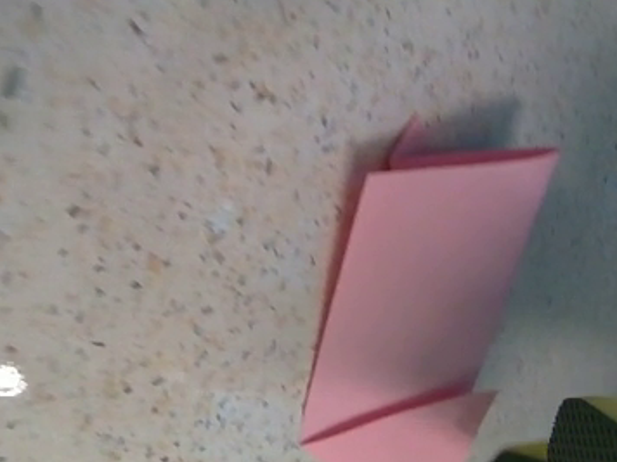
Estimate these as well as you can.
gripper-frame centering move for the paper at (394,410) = Right by 6.5 cm and down by 12.2 cm
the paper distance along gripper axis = 12.1 cm
